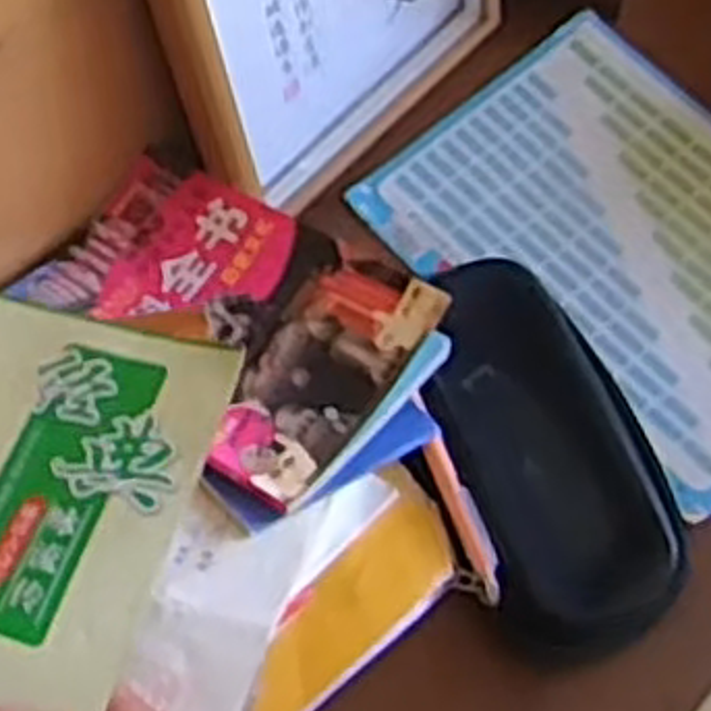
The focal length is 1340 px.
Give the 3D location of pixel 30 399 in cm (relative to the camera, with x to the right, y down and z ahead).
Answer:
(-14.3, 1.9, 58.5)

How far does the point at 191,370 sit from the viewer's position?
58.7cm

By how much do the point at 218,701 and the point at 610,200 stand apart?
0.394 metres

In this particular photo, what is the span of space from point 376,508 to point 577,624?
0.383 feet

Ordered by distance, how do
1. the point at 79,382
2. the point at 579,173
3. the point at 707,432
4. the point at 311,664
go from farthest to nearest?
the point at 579,173, the point at 707,432, the point at 311,664, the point at 79,382

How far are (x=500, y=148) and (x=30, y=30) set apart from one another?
0.322 m

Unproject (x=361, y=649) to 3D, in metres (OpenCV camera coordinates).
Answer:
(0.003, 0.147, 0.669)

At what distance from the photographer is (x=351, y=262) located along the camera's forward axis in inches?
28.17

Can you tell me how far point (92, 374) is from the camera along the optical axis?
59.4cm

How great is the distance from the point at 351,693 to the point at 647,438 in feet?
0.695

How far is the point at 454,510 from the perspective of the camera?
2.324ft

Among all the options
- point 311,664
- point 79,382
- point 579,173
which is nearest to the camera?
point 79,382

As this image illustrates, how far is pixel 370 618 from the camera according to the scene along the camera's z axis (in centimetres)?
67.6

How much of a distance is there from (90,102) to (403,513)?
0.272 m

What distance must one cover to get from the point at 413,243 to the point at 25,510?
0.341m

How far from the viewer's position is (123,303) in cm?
73.7

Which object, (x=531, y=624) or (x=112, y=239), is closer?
(x=531, y=624)

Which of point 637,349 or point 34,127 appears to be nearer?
point 34,127

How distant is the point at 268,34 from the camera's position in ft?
2.381

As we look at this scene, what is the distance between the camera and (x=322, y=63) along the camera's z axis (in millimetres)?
775

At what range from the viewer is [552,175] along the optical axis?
0.828 m

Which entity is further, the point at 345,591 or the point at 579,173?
the point at 579,173

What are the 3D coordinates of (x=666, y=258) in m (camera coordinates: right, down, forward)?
(0.183, -0.057, 0.802)
